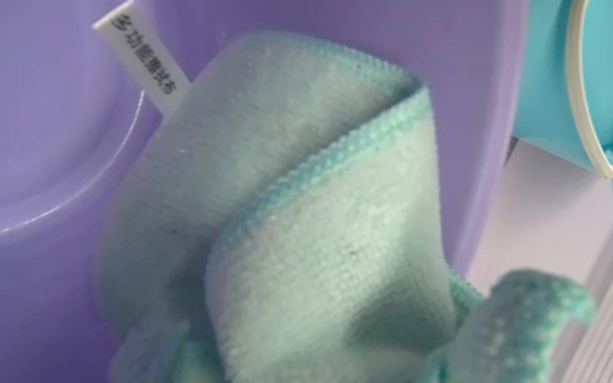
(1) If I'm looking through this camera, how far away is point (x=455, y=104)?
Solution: I'd say 11.7 centimetres.
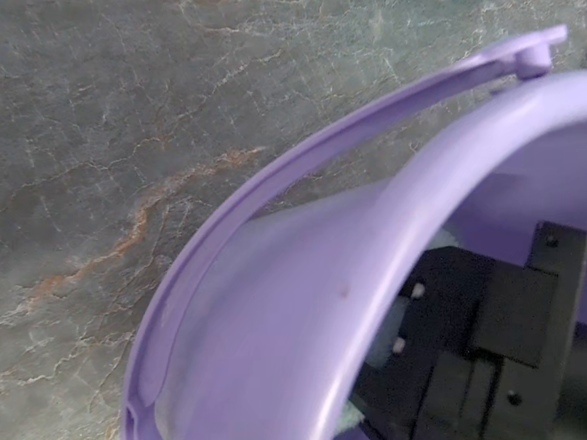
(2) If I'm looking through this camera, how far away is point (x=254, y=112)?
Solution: I'd say 31.6 centimetres.
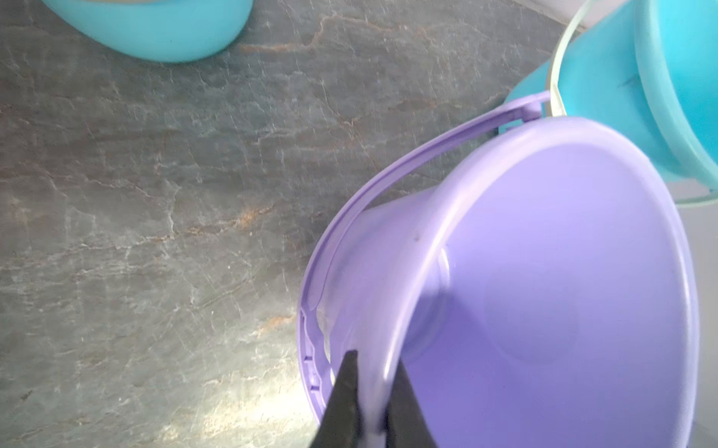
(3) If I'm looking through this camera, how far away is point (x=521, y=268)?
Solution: I'd say 15.9 centimetres.
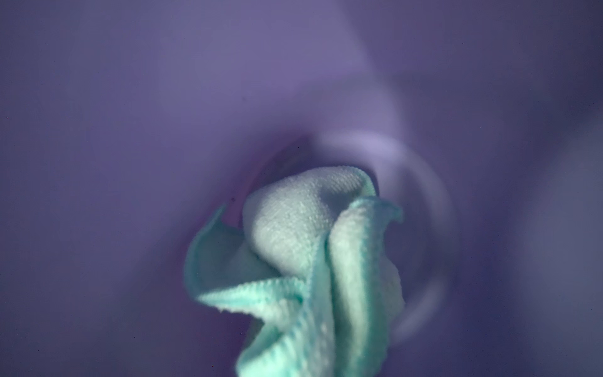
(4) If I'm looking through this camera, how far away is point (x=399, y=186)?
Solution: I'd say 14.9 centimetres.
